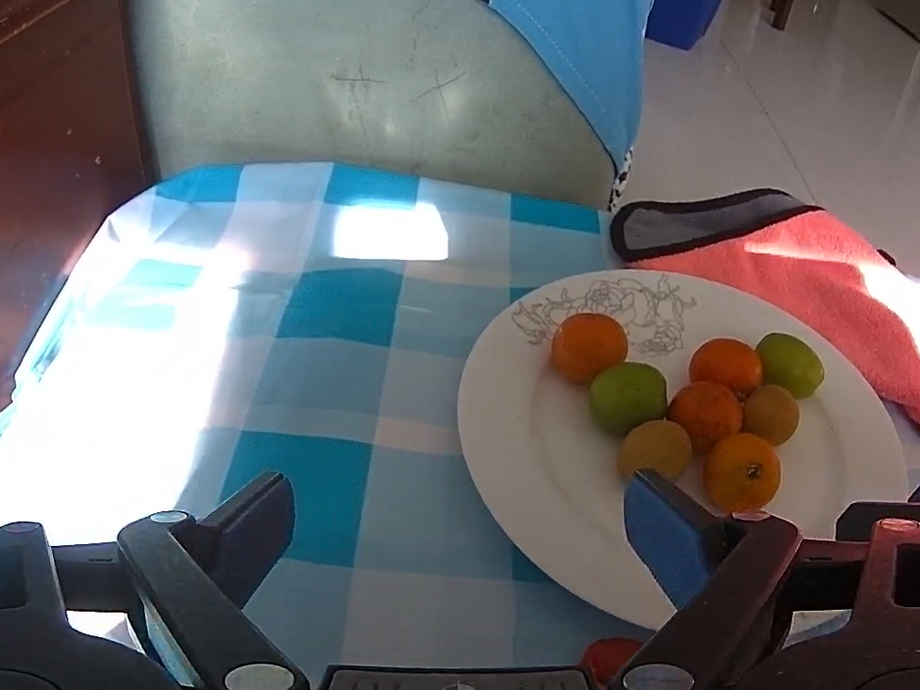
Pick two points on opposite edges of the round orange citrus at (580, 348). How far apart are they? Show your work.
Physical span ≈ 3.4 cm
Opposite edges: (553, 366), (619, 324)
Apparent span = √((619 − 553)² + (366 − 324)²) = 78 px
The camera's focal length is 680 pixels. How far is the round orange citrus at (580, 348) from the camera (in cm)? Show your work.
Depth = focal length × physical span ÷ apparent span = 680 × 3.4 ÷ 78 = 29.6 cm
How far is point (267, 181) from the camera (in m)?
0.406
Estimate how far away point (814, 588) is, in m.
0.082
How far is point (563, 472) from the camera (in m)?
0.262
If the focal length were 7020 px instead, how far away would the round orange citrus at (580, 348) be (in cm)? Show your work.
Depth = focal length × physical span ÷ apparent span = 7020 × 3.4 ÷ 78 = 306.0 cm
